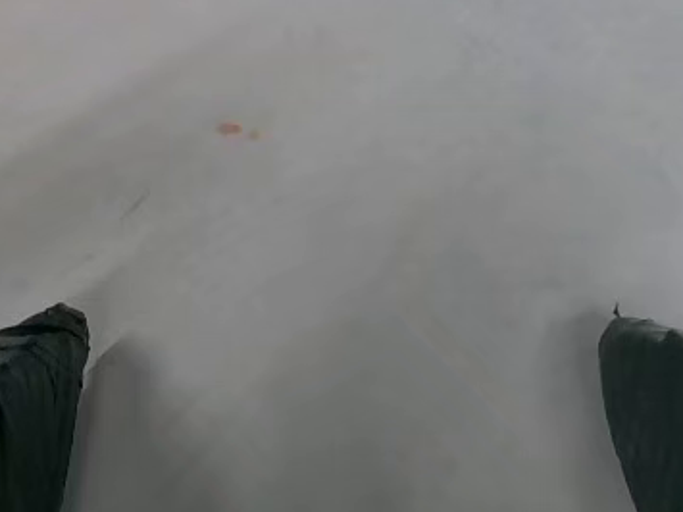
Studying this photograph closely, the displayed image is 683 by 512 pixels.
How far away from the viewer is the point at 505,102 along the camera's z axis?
5.75 inches

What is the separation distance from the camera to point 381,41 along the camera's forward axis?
157 mm

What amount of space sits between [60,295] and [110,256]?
0.034ft

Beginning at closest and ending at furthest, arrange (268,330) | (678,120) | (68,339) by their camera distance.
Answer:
(68,339), (268,330), (678,120)

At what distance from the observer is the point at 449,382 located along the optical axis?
108mm

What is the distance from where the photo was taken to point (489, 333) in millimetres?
114

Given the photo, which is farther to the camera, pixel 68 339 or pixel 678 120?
pixel 678 120

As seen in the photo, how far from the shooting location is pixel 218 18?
6.31 inches

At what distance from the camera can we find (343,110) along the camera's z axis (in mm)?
143

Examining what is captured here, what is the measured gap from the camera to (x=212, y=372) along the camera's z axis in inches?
4.22

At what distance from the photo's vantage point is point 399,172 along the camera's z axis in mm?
133

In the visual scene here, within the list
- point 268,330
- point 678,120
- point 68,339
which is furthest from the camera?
point 678,120

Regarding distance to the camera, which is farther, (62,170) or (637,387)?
(62,170)

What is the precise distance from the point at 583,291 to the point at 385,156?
0.132 ft

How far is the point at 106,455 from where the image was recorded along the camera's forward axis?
0.322 feet

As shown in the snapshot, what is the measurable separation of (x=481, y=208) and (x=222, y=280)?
0.146 ft

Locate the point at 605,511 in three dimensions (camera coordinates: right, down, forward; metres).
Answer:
(0.033, 0.032, 0.097)

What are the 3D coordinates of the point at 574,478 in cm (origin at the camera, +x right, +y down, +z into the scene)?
(3.0, 2.9, 10.0)

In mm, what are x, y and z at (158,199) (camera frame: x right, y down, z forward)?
(-31, -10, 128)

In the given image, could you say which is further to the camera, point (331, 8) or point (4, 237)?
point (331, 8)

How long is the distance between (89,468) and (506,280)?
0.223 ft

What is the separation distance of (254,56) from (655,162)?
77mm
